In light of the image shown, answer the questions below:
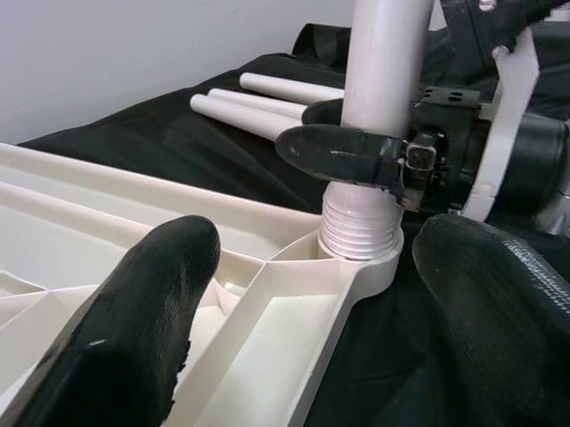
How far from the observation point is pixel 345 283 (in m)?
0.207

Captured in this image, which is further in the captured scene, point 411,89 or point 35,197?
point 35,197

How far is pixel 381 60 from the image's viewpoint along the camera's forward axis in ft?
0.521

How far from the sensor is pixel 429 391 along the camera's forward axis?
18.9 centimetres

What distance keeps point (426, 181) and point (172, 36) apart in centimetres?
55.0

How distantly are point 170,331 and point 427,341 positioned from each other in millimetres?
184

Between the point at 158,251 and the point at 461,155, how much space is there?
133mm

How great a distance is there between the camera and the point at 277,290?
0.212 meters

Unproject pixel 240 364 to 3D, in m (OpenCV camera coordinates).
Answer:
(-0.025, 0.076, 0.181)

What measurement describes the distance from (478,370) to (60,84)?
567 mm

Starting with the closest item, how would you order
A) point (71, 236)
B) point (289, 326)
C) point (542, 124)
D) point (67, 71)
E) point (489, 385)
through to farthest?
point (489, 385), point (542, 124), point (289, 326), point (71, 236), point (67, 71)

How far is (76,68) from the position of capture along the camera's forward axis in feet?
1.581

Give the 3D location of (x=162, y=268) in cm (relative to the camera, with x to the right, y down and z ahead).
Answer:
(-2.5, 1.1, 7.2)

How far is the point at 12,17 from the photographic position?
1.371ft

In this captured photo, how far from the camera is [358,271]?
0.204 meters

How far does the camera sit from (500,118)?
0.465ft

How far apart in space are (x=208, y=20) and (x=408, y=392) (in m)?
0.632

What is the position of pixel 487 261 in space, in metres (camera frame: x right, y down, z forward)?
(0.040, 0.010, 0.072)

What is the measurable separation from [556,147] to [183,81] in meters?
0.585

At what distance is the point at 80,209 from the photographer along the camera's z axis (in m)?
0.264

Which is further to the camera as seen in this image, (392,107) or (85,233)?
(85,233)

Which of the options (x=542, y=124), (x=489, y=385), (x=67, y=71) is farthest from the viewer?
(x=67, y=71)

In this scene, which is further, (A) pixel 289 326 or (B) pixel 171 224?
(A) pixel 289 326
